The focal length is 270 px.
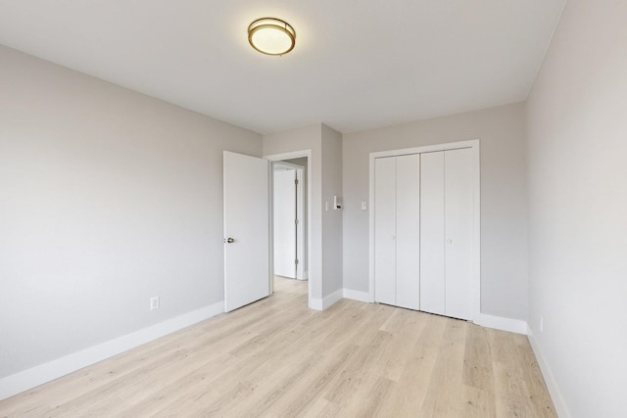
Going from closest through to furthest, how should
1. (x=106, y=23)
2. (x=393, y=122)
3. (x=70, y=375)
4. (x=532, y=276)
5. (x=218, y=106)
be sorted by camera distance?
(x=106, y=23) → (x=70, y=375) → (x=532, y=276) → (x=218, y=106) → (x=393, y=122)

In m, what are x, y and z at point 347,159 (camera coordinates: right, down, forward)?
(0.49, -0.72, 3.85)

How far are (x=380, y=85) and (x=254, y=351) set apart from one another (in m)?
2.67

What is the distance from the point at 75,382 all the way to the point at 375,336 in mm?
2502

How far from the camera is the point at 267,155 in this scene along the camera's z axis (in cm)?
390

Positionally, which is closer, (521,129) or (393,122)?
(521,129)

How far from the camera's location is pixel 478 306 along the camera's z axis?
292cm

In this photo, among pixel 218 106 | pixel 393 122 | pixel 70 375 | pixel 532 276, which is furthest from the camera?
pixel 393 122

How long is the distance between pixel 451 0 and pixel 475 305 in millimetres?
2874

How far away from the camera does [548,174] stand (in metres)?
1.85

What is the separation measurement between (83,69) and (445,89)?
10.1ft

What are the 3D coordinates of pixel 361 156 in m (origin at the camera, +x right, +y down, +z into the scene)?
(0.67, -0.74, 3.73)

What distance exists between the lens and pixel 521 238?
107 inches

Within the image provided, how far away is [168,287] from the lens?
109 inches

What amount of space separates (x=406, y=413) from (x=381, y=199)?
2412 mm

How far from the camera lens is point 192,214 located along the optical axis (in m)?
3.00

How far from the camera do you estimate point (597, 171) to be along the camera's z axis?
111cm

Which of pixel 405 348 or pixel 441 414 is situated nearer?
pixel 441 414

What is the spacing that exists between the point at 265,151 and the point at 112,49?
2.20 metres

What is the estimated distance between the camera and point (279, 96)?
2629mm

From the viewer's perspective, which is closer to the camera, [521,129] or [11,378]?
[11,378]

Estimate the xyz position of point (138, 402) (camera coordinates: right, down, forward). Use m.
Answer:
(-1.16, 1.29, 1.77)

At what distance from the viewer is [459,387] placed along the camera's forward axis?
1.90 metres
